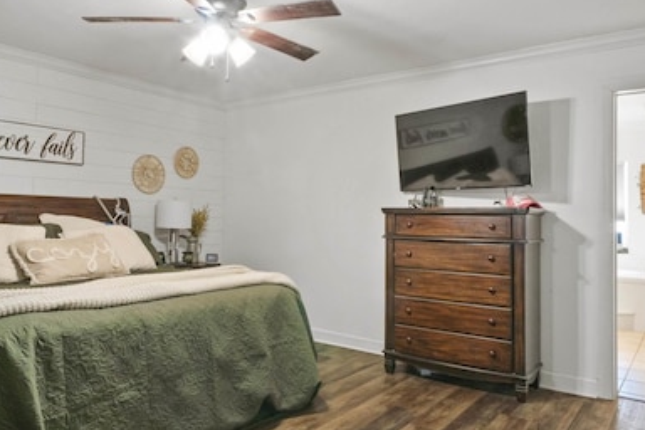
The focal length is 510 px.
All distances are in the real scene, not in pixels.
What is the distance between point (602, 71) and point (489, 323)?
1.87 metres

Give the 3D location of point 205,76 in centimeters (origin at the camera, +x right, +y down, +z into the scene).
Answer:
(-105, -123, 451)

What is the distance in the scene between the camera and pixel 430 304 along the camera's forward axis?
3.75 m

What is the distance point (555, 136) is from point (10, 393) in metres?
3.63

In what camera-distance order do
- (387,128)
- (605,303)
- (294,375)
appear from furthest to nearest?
1. (387,128)
2. (605,303)
3. (294,375)

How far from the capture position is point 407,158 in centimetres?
423

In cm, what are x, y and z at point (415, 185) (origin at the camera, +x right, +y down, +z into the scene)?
(74, -23, 421)

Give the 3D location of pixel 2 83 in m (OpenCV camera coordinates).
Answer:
(-2.40, -0.99, 3.69)

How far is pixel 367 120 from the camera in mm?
4617

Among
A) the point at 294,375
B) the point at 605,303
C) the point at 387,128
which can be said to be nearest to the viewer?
the point at 294,375

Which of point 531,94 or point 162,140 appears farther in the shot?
point 162,140

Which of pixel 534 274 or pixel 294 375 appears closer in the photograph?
pixel 294 375

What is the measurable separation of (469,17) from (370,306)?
2.47 m

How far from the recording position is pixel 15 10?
120 inches

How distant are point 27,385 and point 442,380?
2.83m

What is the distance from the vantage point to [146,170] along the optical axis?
15.4ft

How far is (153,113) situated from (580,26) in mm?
3538

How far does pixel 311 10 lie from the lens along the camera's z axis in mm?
2350

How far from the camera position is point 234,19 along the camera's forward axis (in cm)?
270

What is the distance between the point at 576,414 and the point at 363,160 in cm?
251

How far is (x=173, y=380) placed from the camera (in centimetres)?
235

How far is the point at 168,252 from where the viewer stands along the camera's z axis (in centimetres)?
488
